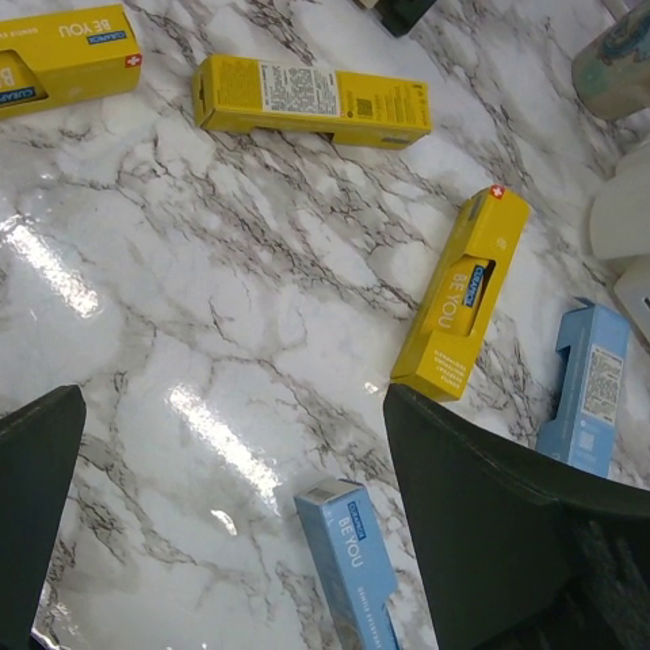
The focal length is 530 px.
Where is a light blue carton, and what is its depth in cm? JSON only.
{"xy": [337, 515], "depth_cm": 30.4}
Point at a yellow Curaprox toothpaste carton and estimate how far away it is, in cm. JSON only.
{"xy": [241, 95], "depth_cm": 32.6}
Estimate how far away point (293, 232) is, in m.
0.36
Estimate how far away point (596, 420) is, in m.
0.39
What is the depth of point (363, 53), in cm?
40.6
